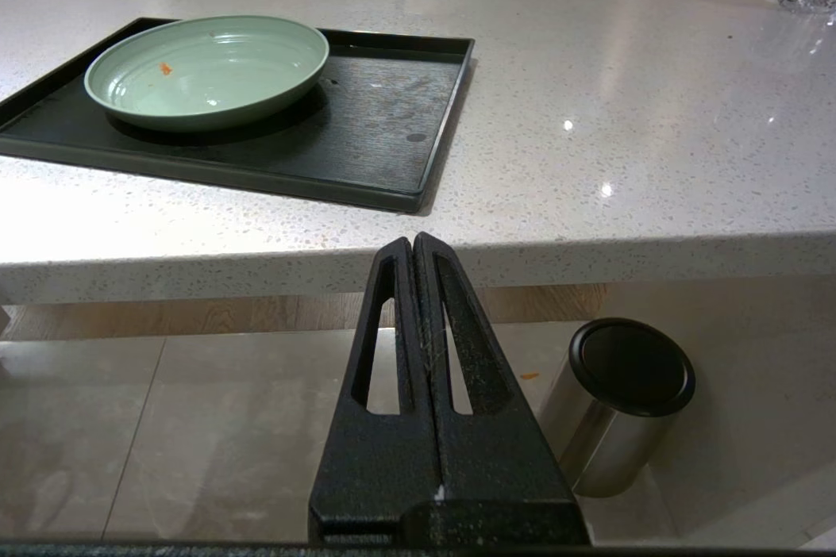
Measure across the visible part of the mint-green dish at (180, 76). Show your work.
Actual size ≈ 19.0 cm
Endpoints: (84, 85), (324, 63)
Size in pixels = √((324 − 84)² + (85 − 63)²) = 241 px
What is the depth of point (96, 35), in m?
0.524
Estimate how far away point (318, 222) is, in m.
0.305
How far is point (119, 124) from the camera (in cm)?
39.0
